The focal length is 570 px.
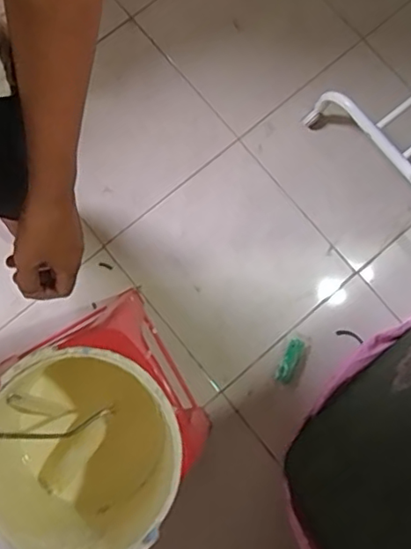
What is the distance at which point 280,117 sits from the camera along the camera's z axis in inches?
52.75

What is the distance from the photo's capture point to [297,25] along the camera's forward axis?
4.602ft

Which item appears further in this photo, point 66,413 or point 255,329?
point 255,329

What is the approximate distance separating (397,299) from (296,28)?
0.69m

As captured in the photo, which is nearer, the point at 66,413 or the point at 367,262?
the point at 66,413

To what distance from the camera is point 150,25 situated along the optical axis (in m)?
1.32

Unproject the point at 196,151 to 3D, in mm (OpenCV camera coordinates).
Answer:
(-21, -289, 1308)

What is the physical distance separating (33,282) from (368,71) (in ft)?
3.57

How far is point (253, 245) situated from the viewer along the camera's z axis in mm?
1316

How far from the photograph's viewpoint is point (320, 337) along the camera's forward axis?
4.304ft

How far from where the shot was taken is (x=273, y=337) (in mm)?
1295

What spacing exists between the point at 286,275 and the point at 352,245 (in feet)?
0.55

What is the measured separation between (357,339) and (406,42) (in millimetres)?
719

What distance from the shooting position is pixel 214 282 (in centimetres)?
129.6

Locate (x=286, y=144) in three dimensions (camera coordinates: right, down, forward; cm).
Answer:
(18.7, -30.6, 133.5)

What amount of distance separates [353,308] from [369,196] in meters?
0.26

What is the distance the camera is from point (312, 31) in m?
1.40

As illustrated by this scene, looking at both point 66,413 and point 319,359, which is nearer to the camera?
point 66,413

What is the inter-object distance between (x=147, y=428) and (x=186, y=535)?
0.55 meters

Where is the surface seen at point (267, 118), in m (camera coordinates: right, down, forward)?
(0.145, -0.371, 1.339)

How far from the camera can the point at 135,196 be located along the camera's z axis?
1274 mm
